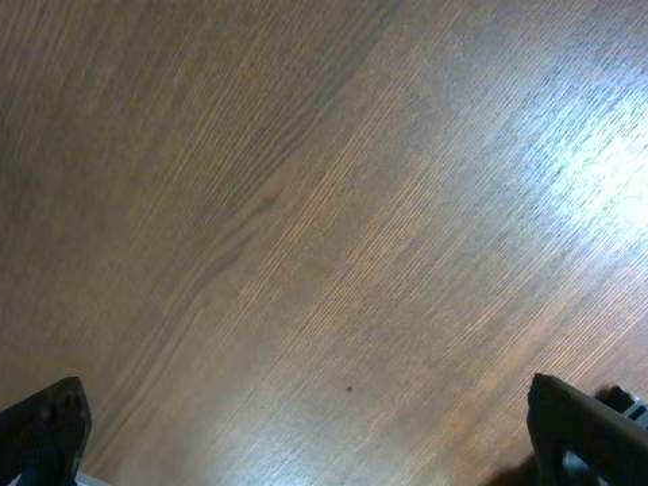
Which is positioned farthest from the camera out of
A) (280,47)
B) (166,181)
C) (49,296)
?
(49,296)

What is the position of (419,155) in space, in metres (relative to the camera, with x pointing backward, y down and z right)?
(-0.298, -0.059, 0.063)

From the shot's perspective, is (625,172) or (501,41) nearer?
(501,41)

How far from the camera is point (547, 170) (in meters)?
0.304

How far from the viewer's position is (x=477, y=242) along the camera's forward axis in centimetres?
32.0

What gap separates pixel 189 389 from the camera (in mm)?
357

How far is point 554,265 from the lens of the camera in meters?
0.328

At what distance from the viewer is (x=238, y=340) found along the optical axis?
0.343 metres

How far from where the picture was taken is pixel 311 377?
14.01 inches

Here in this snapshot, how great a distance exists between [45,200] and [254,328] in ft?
0.587

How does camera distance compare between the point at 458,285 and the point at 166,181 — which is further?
the point at 458,285

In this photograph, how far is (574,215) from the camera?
12.42 inches

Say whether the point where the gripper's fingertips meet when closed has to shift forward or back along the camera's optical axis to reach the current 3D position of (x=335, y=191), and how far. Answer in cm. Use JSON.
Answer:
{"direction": "forward", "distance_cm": 21.0}

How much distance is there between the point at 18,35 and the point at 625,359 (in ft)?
1.624

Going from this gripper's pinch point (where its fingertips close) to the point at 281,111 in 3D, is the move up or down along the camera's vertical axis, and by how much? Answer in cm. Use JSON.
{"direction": "up", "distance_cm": 12.1}

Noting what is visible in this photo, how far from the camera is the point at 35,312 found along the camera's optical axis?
1.082 feet

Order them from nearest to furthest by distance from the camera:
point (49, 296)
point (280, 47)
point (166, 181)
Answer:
1. point (280, 47)
2. point (166, 181)
3. point (49, 296)

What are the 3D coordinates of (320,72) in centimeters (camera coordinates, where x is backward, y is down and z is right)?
(-27.8, -10.9, -0.3)

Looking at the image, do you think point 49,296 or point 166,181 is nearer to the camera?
point 166,181

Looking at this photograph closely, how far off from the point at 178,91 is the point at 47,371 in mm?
256

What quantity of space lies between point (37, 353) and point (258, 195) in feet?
0.749

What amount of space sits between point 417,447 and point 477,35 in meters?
0.324

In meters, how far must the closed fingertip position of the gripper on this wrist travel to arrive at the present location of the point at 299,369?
0.267

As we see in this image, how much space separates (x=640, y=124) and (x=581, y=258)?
96 millimetres

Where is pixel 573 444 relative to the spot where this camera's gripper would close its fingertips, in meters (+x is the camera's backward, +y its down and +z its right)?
(0.018, 0.000, 0.048)

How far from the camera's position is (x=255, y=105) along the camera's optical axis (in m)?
0.284

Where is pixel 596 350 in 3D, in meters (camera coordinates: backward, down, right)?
(-0.354, 0.084, 0.212)
